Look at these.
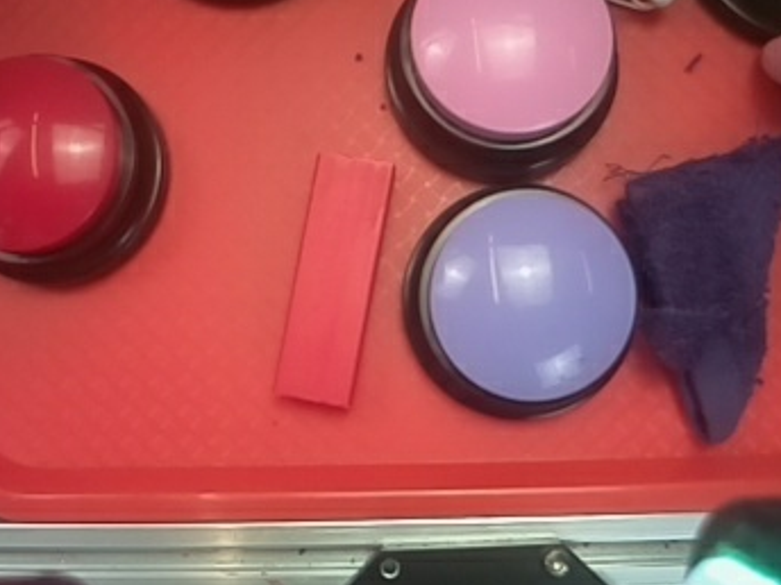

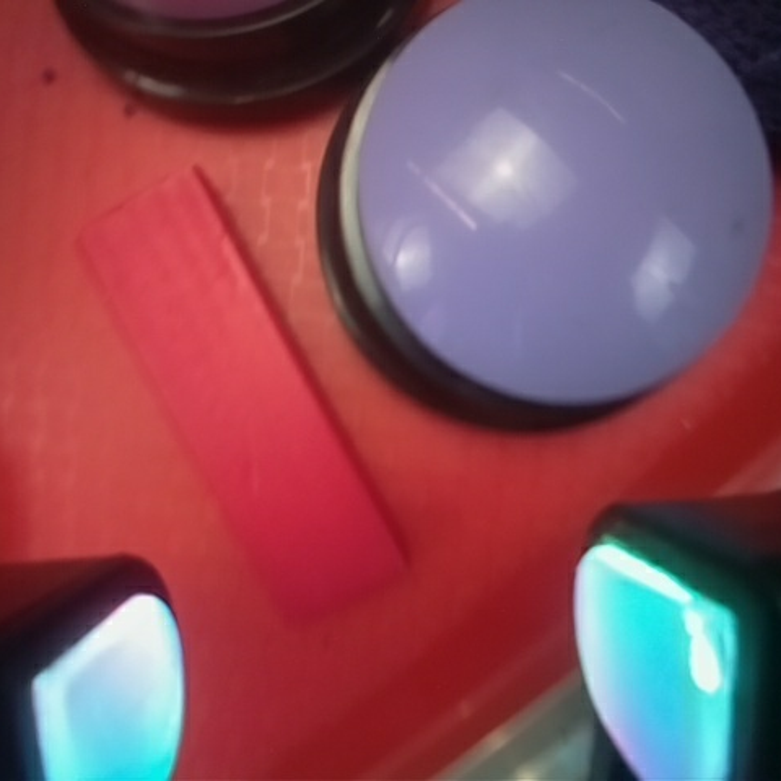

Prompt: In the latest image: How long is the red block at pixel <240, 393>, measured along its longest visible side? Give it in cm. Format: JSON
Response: {"answer_cm": 9.1}

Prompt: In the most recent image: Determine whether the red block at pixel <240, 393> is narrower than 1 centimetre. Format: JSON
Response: {"answer": false}

